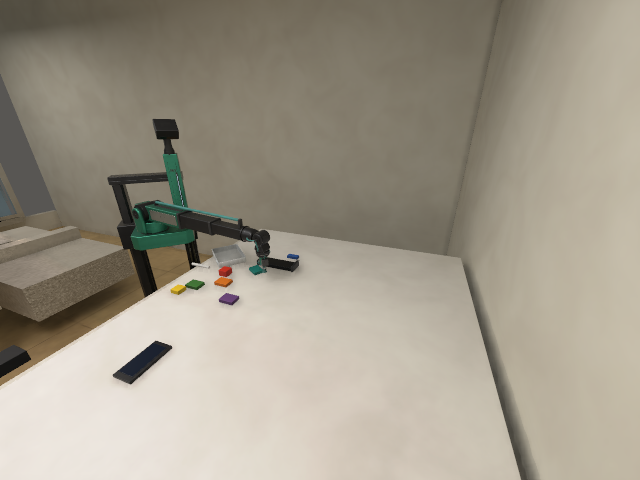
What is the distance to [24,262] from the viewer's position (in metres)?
2.291

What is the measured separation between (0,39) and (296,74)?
4238mm

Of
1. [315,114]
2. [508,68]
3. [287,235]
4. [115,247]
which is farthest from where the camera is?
[115,247]

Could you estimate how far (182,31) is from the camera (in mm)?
2528

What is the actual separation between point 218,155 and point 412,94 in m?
2.046

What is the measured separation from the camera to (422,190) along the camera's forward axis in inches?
91.03

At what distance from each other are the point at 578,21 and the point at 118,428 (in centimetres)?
167.3

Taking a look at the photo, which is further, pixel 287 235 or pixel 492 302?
pixel 287 235

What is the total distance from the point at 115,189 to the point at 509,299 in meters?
2.191

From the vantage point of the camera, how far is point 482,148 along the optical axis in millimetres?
1638

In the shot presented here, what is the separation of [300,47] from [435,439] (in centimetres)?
268.8

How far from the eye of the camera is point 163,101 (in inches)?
114.02

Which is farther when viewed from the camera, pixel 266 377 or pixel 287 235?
pixel 287 235

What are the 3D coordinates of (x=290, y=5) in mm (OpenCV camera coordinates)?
(-240, -1909, 2137)

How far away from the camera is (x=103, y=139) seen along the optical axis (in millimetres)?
3430

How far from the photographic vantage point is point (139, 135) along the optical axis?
319.5 cm

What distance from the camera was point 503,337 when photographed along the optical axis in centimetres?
90.3

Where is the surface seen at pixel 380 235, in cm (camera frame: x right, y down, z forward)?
(60.0, -4.5, 260.2)

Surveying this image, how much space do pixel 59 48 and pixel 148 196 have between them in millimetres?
1913

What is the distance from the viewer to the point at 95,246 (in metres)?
2.600

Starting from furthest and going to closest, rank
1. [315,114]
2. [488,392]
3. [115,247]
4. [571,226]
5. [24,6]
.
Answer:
[24,6]
[115,247]
[315,114]
[488,392]
[571,226]

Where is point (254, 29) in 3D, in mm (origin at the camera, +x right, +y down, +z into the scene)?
(-574, -1843, 2299)

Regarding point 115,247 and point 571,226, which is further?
point 115,247
